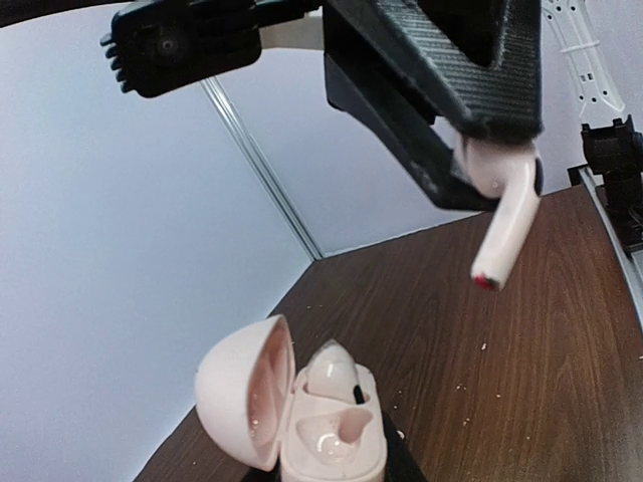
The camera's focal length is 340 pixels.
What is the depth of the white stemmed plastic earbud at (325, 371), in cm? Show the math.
Actual span ≈ 1.1 cm
Opposite edges: (308, 371), (357, 371)
Span in pixels = 357 - 308 = 49 px
Depth = focal length · actual span / span in pixels = 340 · 1.1 / 49 = 7.6 cm
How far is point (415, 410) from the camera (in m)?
0.34
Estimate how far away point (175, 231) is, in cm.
68.1
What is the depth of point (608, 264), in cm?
32.9
